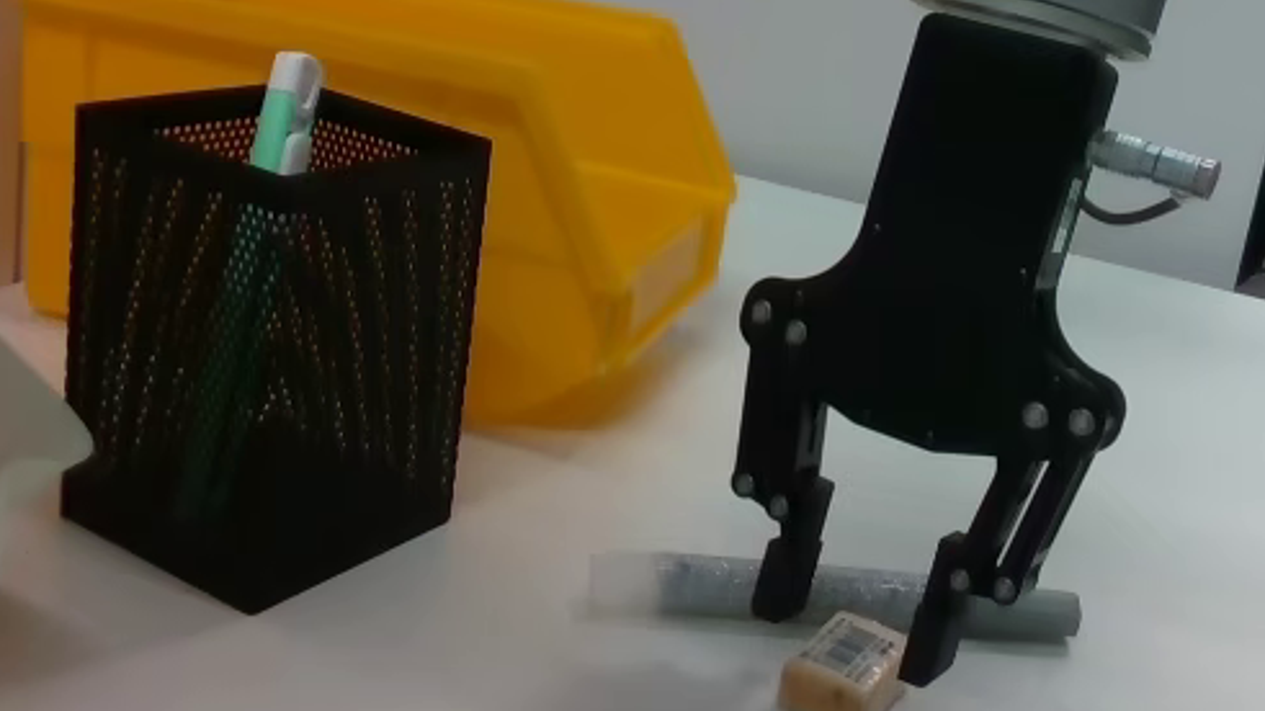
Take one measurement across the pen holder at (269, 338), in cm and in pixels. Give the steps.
Physical size ≈ 9.8 cm
Edges: (67, 341), (468, 360)
Apparent size = √((468 − 67)² + (360 − 341)²) = 401 px
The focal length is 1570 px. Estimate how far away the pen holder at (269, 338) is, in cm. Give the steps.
Distance = focal length × physical size ÷ apparent size = 1570 × 9.8 ÷ 401 = 38.4 cm
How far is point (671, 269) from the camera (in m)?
0.533
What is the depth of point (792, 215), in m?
0.812
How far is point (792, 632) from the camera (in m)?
0.406
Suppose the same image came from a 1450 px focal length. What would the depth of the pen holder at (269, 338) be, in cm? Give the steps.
Distance = focal length × physical size ÷ apparent size = 1450 × 9.8 ÷ 401 = 35.4 cm
